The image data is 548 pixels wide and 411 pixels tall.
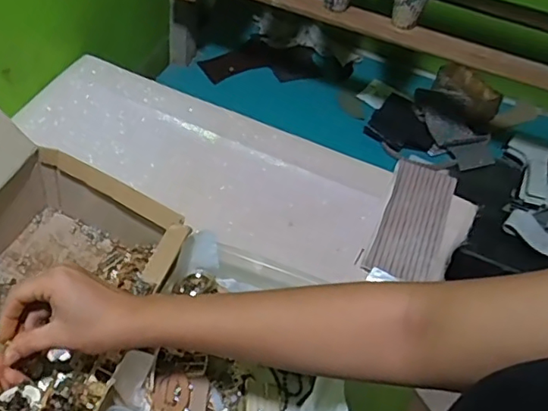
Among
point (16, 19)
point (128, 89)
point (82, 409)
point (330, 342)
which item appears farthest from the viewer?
point (128, 89)

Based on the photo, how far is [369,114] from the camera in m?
1.060

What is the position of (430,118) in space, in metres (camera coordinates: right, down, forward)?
(0.284, -0.161, 1.052)

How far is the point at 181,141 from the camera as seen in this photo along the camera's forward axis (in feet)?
2.521

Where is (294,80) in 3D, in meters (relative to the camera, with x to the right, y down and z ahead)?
(0.038, -0.246, 1.095)

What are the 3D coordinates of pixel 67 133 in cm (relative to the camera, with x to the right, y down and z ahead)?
(-28.9, -10.1, 75.2)

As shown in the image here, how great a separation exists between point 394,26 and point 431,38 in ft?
0.186

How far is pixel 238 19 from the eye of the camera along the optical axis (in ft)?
4.028

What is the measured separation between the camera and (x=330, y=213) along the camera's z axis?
0.728 meters

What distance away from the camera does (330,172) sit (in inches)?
30.08

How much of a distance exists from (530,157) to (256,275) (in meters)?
0.617

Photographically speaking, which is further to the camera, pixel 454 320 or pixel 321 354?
pixel 321 354

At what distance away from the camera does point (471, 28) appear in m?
0.952

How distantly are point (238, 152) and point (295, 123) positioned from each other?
32.2 centimetres

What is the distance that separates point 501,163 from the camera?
1.024 metres

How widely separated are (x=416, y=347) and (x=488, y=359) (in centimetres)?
5.8

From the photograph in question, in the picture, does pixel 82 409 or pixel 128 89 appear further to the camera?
pixel 128 89

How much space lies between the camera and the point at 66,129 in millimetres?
756

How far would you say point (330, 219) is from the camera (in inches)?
28.44

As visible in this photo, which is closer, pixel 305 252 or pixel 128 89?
pixel 305 252

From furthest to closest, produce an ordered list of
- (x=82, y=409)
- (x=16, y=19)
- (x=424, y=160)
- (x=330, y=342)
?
(x=424, y=160), (x=16, y=19), (x=82, y=409), (x=330, y=342)

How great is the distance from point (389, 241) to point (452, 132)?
41.8 centimetres
